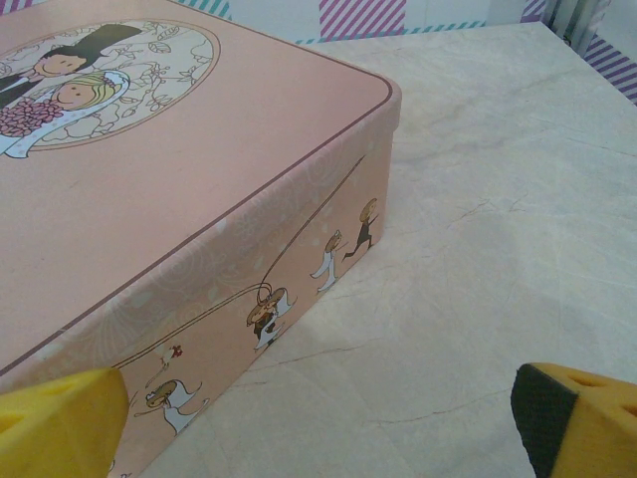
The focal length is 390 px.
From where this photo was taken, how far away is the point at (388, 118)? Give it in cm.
15.6 centimeters
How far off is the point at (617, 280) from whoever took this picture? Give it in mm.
190 millimeters
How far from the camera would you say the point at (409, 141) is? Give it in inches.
10.6 inches
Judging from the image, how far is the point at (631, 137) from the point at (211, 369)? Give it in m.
0.297 meters
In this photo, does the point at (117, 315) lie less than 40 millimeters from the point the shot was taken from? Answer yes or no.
no
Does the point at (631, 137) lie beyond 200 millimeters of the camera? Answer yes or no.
yes
